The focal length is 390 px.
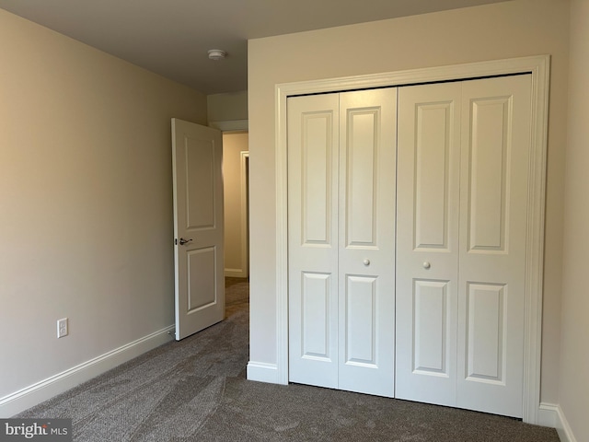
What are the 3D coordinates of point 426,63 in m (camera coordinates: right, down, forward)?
(0.78, -0.93, 2.33)

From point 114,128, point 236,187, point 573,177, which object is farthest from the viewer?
point 236,187

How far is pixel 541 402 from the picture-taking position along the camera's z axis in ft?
7.19

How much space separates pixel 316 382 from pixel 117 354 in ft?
5.20

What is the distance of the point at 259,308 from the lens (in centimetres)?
274

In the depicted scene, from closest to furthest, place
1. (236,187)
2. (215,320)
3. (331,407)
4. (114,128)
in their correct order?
(331,407) → (114,128) → (215,320) → (236,187)

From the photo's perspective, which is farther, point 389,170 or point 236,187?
point 236,187

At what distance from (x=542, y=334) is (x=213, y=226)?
290 cm

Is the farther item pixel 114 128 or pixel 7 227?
pixel 114 128

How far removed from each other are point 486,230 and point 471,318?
52 centimetres

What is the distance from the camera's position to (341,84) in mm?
2473

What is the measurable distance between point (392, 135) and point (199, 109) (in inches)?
93.3

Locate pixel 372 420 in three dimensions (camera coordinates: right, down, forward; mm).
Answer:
(446, 1142, 2244)

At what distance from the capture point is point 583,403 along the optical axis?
5.84ft

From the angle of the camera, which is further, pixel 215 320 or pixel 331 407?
pixel 215 320

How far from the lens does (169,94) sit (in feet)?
11.9

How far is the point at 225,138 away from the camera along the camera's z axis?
6.62 metres

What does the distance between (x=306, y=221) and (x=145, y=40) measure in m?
1.66

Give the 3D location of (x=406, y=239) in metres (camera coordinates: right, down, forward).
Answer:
(0.69, 0.12, 2.41)

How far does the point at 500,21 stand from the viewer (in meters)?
2.19

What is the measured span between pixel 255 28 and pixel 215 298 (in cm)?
264

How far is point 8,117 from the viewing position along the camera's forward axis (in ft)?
7.52

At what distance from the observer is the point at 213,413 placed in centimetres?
231
